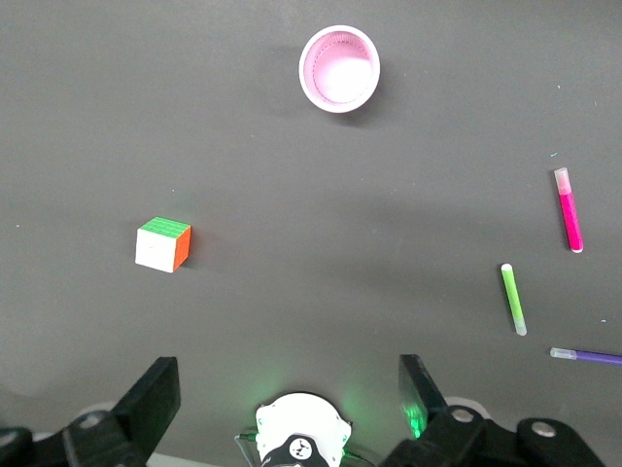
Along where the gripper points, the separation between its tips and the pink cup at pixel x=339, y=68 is 36 cm.
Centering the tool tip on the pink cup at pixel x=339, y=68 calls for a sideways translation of 4 cm to the right.
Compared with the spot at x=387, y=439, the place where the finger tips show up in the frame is higher.
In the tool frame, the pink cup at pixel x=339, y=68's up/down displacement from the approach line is 26 cm up.
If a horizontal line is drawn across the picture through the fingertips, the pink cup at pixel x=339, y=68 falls above it.
